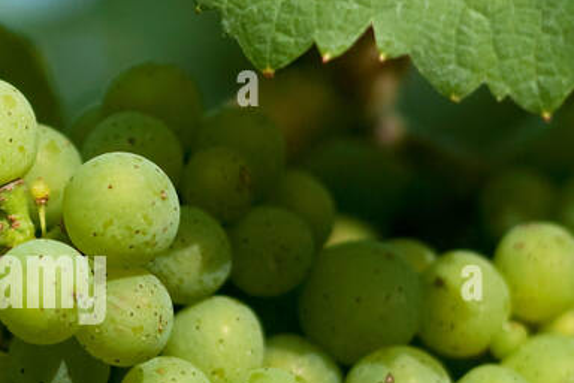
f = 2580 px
Q: How wide do my fingers need to spread to hold the green grape seen at (359, 299)? I need it in centimetres. Answer in JSON.
A: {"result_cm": 1.3}
